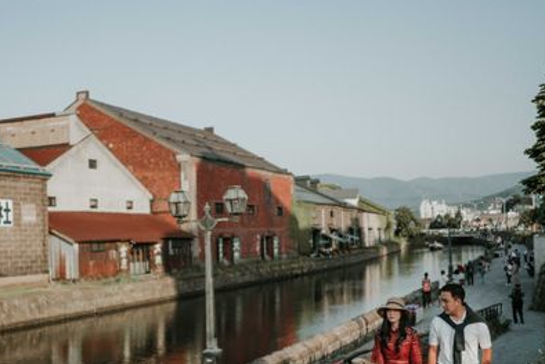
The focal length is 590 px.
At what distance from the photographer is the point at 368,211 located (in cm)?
8021

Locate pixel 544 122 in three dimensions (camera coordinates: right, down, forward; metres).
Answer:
(9.27, -2.00, 20.94)

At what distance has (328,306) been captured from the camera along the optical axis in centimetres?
3006

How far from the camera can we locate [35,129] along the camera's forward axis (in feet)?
128

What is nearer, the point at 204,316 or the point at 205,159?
the point at 204,316

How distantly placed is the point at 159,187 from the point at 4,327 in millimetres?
19938

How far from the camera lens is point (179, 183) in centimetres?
4025

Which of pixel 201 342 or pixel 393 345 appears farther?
pixel 201 342

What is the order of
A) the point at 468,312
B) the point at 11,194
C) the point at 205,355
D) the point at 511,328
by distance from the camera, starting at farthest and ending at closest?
1. the point at 11,194
2. the point at 511,328
3. the point at 205,355
4. the point at 468,312

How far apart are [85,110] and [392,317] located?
40.2 metres

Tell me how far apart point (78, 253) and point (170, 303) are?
535 cm

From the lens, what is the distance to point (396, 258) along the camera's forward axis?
242 ft

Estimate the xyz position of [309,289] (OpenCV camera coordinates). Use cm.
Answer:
(231, 688, 3748)

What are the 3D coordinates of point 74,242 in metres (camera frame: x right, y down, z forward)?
(-9.62, 2.95, 28.14)

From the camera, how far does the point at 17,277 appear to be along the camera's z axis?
25272 mm

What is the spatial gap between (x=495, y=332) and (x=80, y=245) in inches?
777

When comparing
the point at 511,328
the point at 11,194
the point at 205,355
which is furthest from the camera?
the point at 11,194

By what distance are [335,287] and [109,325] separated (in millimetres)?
19404

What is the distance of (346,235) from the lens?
227 feet

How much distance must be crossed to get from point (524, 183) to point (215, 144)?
31212 mm

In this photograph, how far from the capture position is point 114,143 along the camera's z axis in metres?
42.6

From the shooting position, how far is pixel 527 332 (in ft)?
58.0

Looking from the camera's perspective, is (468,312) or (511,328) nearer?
(468,312)
